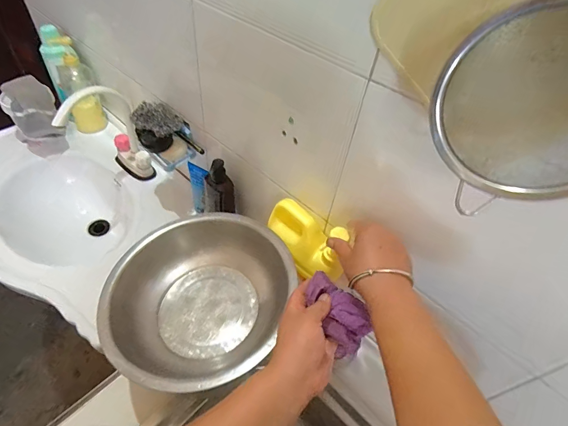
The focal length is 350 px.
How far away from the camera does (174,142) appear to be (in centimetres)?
75.7

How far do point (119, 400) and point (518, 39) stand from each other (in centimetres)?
68.4

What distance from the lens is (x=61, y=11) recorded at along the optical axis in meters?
1.00

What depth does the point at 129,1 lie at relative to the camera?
3.317 ft

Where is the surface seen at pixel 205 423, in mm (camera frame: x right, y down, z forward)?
(-71, 189, 306)

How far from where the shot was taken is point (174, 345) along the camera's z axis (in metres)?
0.51

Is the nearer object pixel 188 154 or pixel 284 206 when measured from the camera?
pixel 284 206

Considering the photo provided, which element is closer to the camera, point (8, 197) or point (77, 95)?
point (77, 95)

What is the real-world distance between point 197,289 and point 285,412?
29.6 centimetres

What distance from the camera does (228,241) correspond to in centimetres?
58.2

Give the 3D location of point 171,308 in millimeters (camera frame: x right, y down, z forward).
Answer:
(-184, 154, 548)

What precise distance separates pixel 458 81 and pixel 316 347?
27.4 centimetres

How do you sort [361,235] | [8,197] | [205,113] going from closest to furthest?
[361,235]
[205,113]
[8,197]

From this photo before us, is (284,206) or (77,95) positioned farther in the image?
(77,95)

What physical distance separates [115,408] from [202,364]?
19.5cm

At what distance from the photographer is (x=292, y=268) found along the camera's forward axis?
1.654 feet

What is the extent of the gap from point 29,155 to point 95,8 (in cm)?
46.1

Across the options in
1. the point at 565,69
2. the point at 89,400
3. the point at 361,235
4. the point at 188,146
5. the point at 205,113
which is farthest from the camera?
the point at 188,146

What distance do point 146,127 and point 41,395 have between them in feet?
3.90

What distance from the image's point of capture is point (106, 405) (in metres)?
0.55

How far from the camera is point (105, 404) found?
1.789 feet

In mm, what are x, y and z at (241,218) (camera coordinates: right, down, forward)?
(-76, 10, 599)

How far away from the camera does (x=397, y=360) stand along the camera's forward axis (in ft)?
1.07
